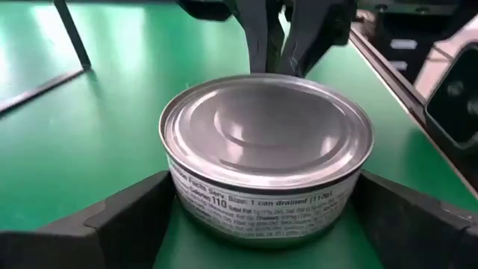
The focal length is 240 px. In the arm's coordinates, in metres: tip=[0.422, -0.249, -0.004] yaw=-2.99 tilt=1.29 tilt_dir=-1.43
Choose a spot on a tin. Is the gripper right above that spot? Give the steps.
Tin: at (267, 152)
Where the gripper would land: (263, 179)
Offset right in the image ≈ -0.003 m
Offset up in the image ≈ -0.017 m, ignoring height (the point only appears above the landing spot because of the viewpoint)
Image right, in the arm's axes = (cos(yaw), sin(yaw)) = (cos(-2.99), sin(-2.99)) = (-0.989, -0.151)
Image up, in the arm's axes = (-sin(yaw), cos(yaw)) = (0.151, -0.989)
Move = offset right * image right + offset up * image up = -0.003 * (-0.989, -0.151) + (-0.017) * (0.151, -0.989) = (0.000, 0.017) m
New position = tip + move = (0.422, -0.249) + (0.000, 0.017) = (0.422, -0.232) m
Length of the move = sqrt(0.000^2 + 0.017^2) = 0.017 m
Lined up (within 0.02 m)? 0.017 < 0.02, so yes
